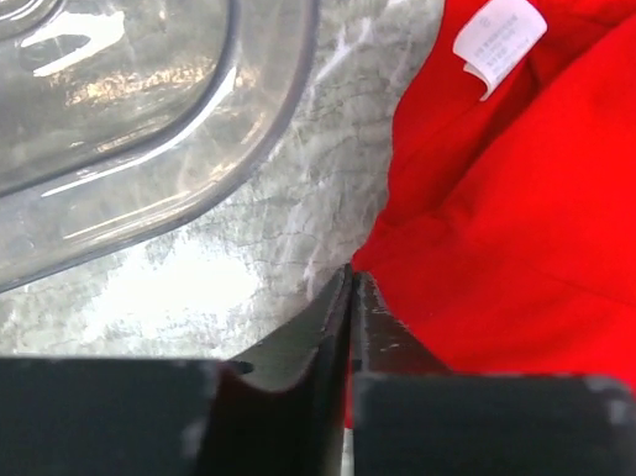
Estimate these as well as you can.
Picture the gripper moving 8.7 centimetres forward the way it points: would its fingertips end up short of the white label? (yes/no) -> no
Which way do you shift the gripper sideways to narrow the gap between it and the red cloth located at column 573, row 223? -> right
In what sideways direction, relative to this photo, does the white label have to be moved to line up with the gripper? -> left
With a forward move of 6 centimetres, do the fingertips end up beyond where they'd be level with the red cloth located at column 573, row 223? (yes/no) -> yes
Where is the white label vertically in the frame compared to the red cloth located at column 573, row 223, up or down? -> up
